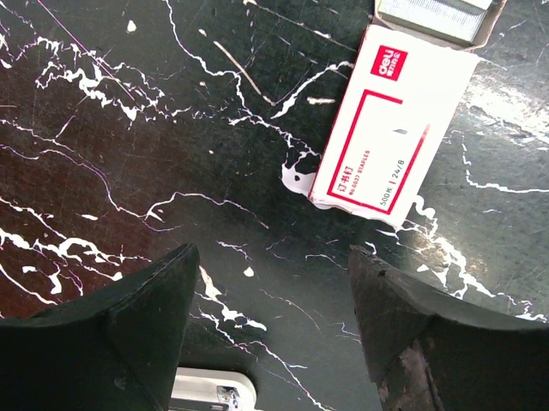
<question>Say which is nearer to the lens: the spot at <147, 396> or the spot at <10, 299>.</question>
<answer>the spot at <147, 396></answer>
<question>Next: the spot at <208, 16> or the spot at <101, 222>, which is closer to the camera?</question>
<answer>the spot at <208, 16></answer>
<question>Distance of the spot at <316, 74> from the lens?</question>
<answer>134 millimetres</answer>
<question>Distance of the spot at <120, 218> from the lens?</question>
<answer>181 millimetres</answer>
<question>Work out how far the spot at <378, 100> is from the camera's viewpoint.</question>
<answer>120 millimetres</answer>
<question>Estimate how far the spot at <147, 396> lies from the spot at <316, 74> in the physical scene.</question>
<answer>125 millimetres</answer>
